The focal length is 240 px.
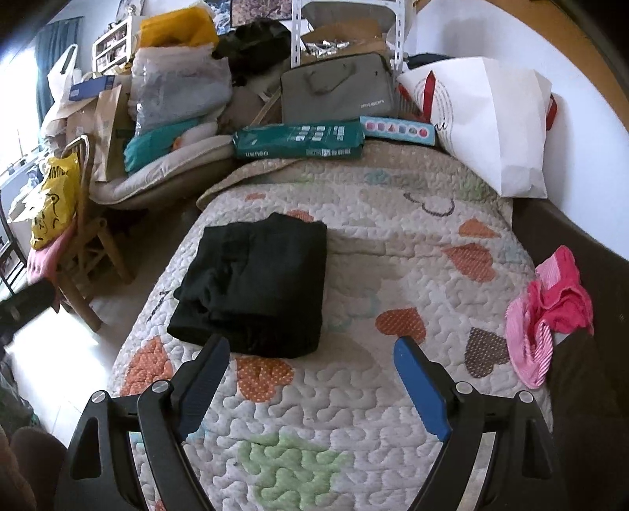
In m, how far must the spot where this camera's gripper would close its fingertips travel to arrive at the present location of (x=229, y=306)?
0.119

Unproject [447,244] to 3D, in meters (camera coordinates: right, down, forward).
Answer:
(0.225, -0.043, 0.352)

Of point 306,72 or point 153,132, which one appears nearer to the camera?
point 153,132

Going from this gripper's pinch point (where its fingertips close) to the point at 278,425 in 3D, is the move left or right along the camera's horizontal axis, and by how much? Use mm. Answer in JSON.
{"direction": "left", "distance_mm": 32}

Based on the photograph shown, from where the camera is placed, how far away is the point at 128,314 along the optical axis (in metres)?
0.688

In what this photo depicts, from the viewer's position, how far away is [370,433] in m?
0.186

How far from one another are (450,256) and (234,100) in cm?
86.1

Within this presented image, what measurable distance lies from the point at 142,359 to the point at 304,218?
343mm

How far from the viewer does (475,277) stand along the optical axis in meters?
0.312

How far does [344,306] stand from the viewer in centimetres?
30.1

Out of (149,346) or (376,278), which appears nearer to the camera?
(149,346)

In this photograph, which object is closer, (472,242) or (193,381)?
(193,381)

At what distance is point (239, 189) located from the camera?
0.528 meters

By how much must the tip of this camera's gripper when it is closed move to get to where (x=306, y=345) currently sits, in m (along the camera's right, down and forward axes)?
(-0.005, 0.036, 0.099)

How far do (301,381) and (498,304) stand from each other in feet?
0.971

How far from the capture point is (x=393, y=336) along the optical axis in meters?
0.267

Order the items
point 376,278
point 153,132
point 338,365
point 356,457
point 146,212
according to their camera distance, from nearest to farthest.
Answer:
point 356,457 < point 338,365 < point 376,278 < point 153,132 < point 146,212

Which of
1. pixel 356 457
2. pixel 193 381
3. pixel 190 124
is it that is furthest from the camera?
pixel 190 124

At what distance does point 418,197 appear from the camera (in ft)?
1.557

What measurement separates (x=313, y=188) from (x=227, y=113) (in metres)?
0.523

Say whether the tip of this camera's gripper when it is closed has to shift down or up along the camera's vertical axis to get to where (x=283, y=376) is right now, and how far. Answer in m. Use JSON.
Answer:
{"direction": "down", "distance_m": 0.073}

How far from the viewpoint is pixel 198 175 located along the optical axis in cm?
53.6

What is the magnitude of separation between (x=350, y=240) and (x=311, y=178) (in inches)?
10.31

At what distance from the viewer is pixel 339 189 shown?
0.503 meters

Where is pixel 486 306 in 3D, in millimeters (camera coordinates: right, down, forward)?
(253, 51, 278)

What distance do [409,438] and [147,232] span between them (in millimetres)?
1352

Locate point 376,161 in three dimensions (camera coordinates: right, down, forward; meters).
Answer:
(0.162, -0.269, 0.535)
